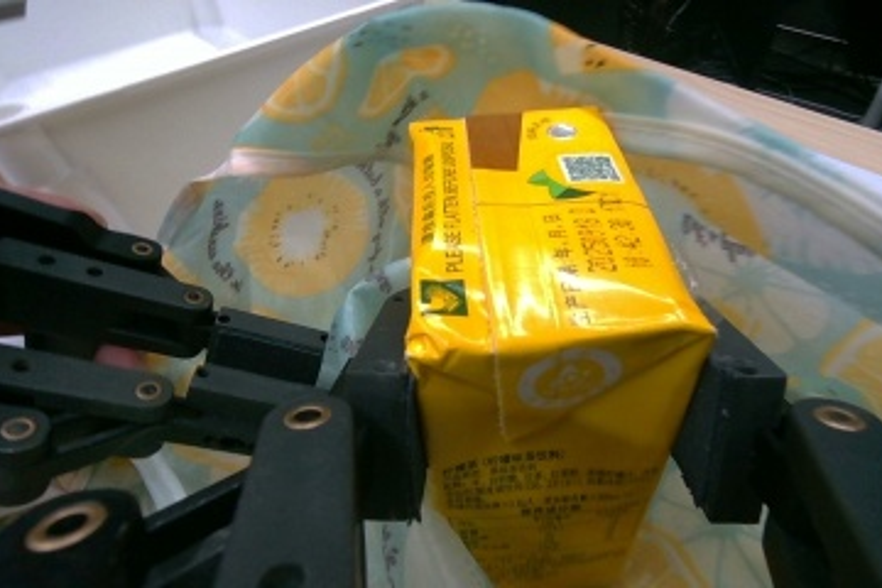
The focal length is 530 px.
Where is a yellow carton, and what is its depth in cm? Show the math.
Position in the image: (559, 334)
Edge pixels: (407, 346), (709, 346)
Apparent size = 709 - 407 = 302 px
Real size ≈ 4.3 cm
Distance from the camera = focal length * real size / apparent size = 530 * 4.3 / 302 = 7.5 cm
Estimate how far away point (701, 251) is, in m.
0.14
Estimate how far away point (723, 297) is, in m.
0.14
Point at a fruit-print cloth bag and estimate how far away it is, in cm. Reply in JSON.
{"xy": [322, 243], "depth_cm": 18.4}
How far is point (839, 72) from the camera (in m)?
1.67
